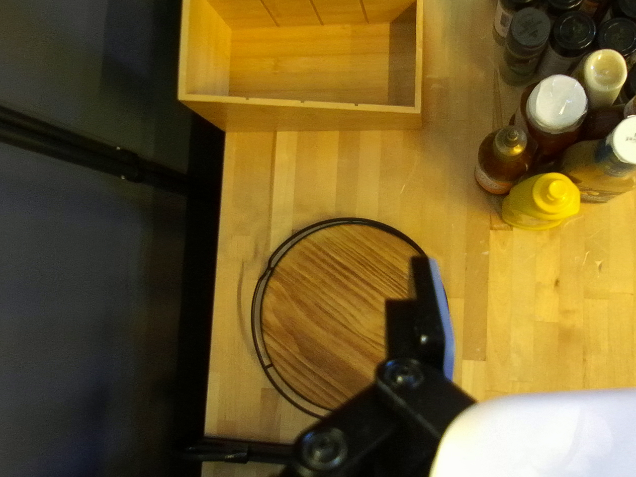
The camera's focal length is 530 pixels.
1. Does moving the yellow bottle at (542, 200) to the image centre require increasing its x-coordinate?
no
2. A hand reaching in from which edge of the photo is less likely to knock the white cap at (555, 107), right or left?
left
